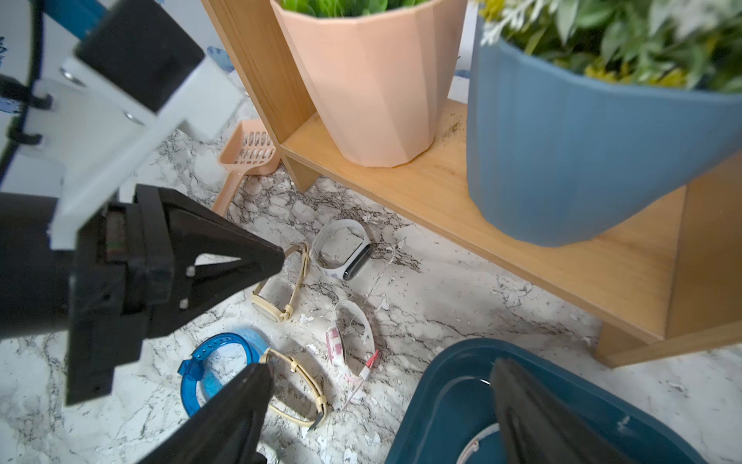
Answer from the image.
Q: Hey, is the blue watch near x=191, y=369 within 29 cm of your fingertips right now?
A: yes
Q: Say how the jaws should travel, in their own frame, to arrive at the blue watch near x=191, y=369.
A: left: 16.7 cm, down: 12.5 cm, forward: 9.5 cm
